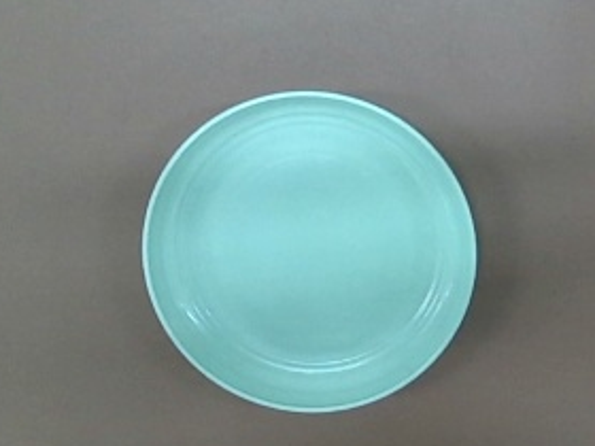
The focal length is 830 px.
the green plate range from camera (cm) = 50.5
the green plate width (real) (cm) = 19.7
